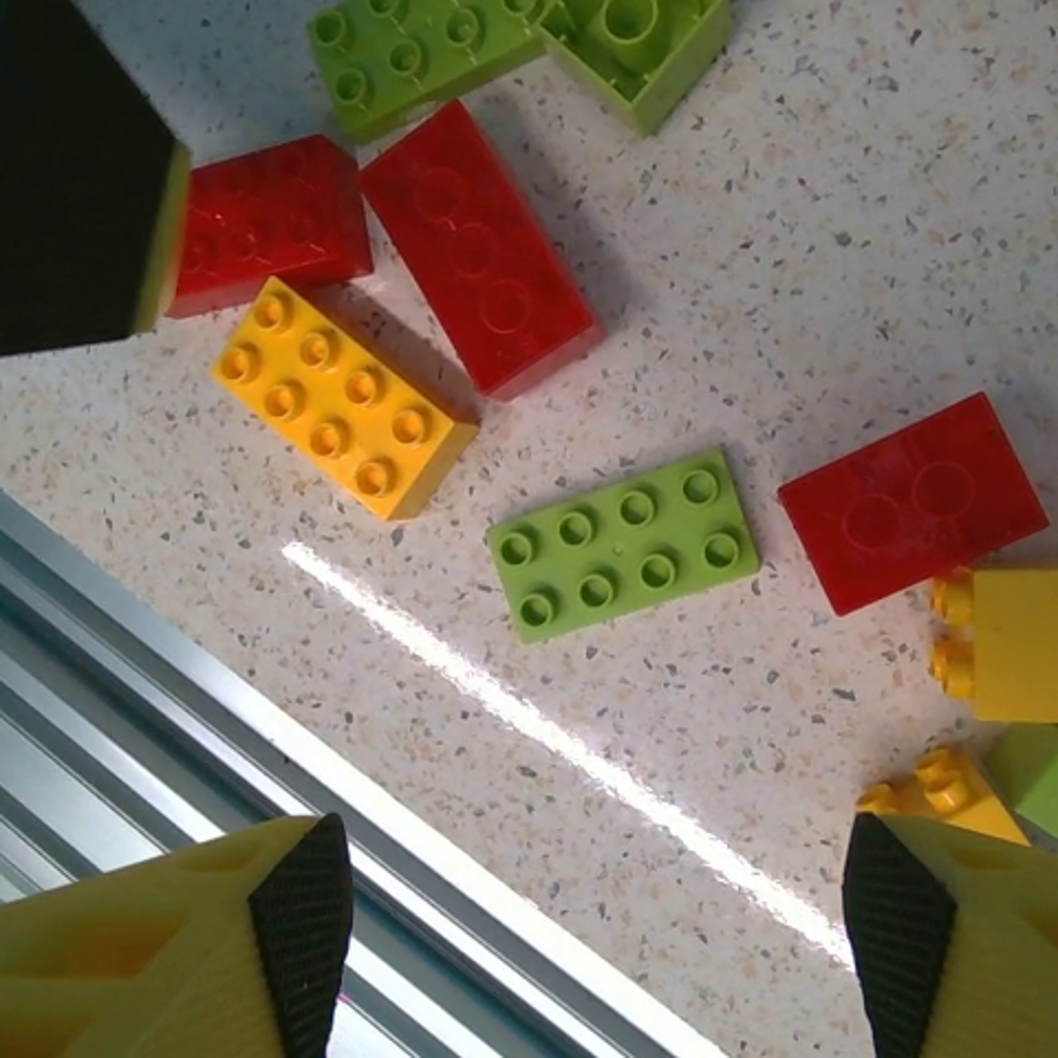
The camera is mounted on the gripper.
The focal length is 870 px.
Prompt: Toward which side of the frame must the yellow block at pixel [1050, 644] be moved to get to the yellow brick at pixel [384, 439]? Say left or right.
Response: left

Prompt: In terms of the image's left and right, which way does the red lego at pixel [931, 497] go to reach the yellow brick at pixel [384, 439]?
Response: left

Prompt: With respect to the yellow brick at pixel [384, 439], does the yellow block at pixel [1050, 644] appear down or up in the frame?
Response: down

